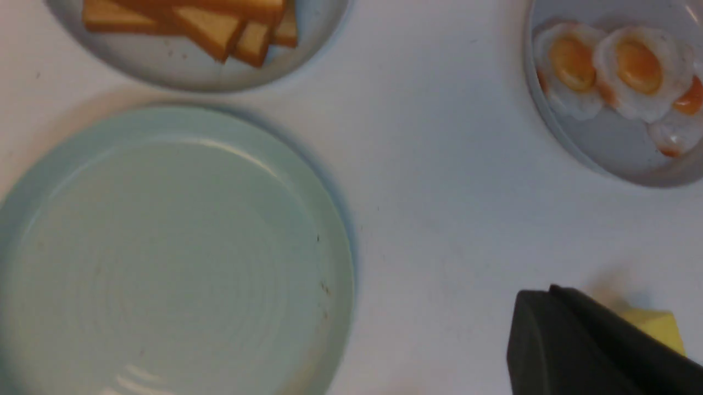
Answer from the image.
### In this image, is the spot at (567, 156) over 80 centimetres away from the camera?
No.

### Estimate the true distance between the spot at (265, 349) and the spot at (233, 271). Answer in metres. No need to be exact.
0.05 metres.

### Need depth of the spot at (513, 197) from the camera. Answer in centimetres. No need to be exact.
34 centimetres.

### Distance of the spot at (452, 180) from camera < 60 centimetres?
Yes.

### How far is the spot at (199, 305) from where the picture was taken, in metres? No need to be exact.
0.27 metres.

